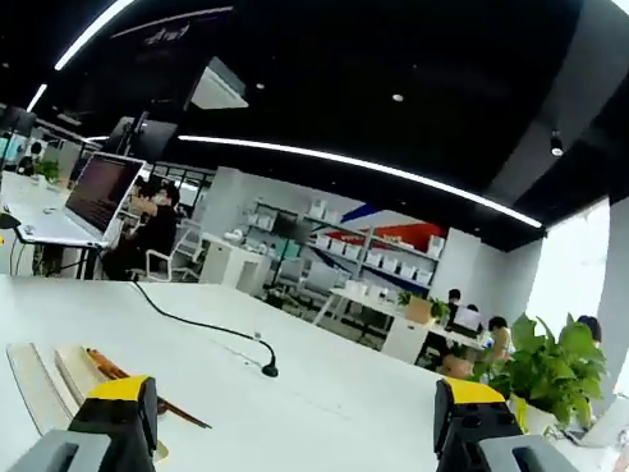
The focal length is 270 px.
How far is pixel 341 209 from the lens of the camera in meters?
5.255

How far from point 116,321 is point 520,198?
421.8 cm

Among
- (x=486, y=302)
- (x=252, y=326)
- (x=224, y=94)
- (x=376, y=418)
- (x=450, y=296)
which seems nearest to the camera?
(x=376, y=418)

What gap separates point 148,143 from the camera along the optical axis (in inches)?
62.56

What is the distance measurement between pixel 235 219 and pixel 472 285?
4666 millimetres

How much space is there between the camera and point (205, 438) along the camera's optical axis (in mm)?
255

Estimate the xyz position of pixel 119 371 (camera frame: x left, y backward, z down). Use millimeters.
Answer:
(294, -291, 199)

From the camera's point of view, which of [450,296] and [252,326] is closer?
[252,326]

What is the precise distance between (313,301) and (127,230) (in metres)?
2.996

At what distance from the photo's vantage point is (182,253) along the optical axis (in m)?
3.542

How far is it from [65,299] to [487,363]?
1.028 meters

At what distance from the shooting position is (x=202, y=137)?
4.714 m

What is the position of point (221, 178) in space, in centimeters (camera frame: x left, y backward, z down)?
(197.4, -551.4, -127.0)

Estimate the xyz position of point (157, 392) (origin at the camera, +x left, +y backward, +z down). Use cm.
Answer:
(23.0, -30.1, 22.7)

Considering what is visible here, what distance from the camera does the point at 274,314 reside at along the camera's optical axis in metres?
1.047

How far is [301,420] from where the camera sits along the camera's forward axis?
1.262 ft

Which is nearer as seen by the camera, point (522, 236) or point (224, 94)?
point (224, 94)

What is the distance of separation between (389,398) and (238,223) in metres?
5.063

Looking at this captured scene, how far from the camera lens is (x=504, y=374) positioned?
0.499 meters

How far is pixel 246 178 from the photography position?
18.215 ft

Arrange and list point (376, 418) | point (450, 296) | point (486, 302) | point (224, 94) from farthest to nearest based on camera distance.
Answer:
1. point (486, 302)
2. point (450, 296)
3. point (224, 94)
4. point (376, 418)

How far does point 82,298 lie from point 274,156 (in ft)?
16.218
